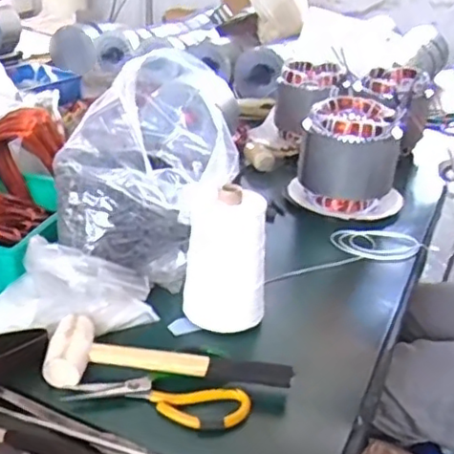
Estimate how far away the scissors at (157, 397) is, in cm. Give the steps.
Edge pixels: (70, 388), (251, 409)
Actual span across the view ≈ 18.7 cm
Span in pixels = √((251 − 70)² + (409 − 388)²) = 182 px
Focal length ≈ 630 px
Depth = focal length × actual span / span in pixels = 630 × 18.7 / 182 = 64.7 cm
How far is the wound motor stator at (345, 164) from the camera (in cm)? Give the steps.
Edge pixels: (345, 94), (345, 219)
Actual span across the view ≈ 21.5 cm
Span in pixels = 219 − 94 = 125 px
Depth = focal length × actual span / span in pixels = 630 × 21.5 / 125 = 108.4 cm
